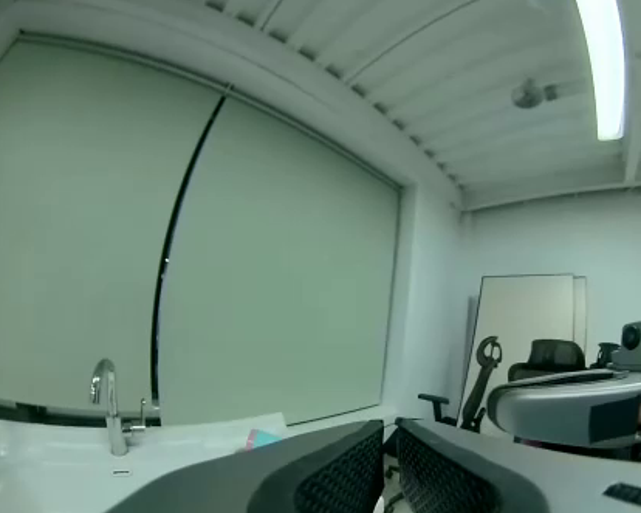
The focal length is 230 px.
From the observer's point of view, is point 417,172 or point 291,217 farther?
point 417,172

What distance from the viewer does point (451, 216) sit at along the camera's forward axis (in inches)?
100.39

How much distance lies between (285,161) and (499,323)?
229.3 centimetres

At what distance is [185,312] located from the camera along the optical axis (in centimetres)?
132.8

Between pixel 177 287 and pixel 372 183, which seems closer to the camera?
pixel 177 287

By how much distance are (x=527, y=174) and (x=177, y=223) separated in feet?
10.15

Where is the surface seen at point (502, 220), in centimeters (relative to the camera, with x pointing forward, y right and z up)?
(221.4, 204.8, 51.2)

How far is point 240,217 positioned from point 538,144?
2526mm

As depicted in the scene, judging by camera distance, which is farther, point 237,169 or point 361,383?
point 361,383

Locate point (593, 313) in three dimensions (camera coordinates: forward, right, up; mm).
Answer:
(1108, 2317, -380)

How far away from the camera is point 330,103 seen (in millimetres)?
1707

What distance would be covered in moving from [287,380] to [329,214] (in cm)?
129.4

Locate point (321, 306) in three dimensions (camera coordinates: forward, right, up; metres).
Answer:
(1.781, -0.001, -0.373)

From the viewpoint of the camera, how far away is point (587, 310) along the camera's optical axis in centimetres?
116.8

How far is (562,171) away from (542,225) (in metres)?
0.63

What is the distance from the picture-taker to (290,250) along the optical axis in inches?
67.62

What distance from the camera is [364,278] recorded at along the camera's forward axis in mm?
2032

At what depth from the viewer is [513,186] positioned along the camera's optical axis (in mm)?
2078

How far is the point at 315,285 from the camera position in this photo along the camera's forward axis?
1776 millimetres

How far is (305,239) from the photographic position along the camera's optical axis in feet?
5.87

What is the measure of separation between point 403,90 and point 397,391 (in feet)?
8.54
